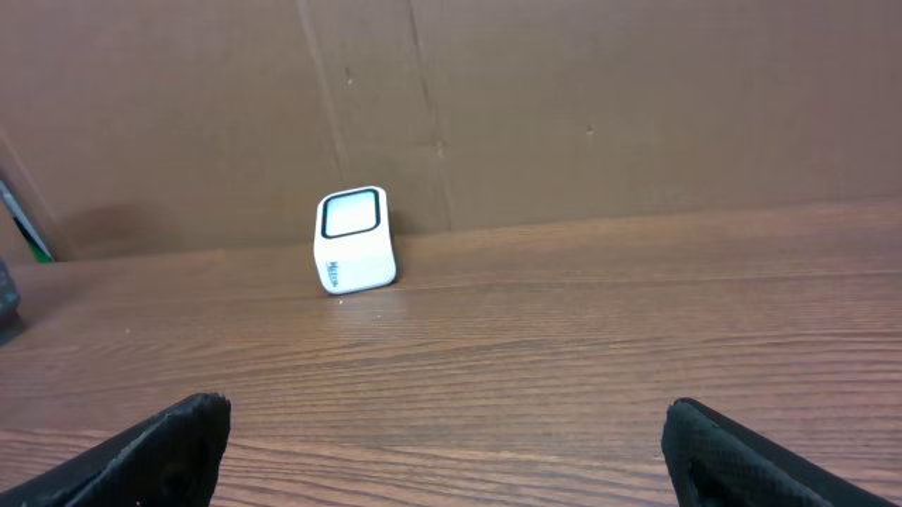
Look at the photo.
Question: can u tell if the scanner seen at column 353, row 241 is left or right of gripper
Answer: Should be left.

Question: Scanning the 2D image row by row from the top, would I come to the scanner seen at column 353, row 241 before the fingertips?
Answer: Yes.

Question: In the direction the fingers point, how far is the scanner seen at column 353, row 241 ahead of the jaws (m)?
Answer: 0.411 m from the fingertips.

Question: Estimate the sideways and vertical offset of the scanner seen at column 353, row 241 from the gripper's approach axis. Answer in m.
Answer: You'd move 0.111 m left and 0.137 m down.

